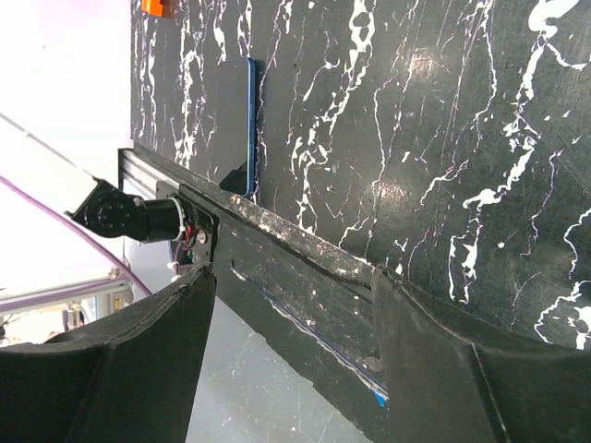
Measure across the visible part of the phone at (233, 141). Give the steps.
Physical span ≈ 14.4 cm
Edge pixels: (233, 192), (235, 59)
Span in pixels = √((235 − 233)² + (192 − 59)²) = 133 px
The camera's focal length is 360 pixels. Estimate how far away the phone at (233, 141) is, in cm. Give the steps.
Distance from the camera = focal length × physical span ÷ span in pixels = 360 × 14.4 ÷ 133 = 39.0 cm
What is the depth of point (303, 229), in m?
0.349
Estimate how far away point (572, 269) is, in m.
0.190
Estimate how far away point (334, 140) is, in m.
0.306
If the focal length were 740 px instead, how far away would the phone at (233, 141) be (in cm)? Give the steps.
Distance from the camera = focal length × physical span ÷ span in pixels = 740 × 14.4 ÷ 133 = 80.1 cm
